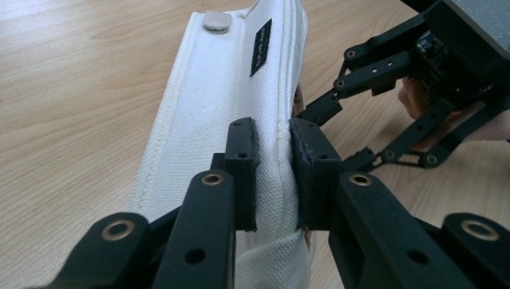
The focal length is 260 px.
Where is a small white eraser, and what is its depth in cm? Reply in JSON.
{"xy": [217, 19], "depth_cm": 24.8}
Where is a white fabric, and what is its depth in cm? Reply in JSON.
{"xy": [214, 95], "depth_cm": 20.9}
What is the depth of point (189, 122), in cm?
19.5
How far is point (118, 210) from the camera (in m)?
0.158
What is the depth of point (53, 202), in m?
0.151
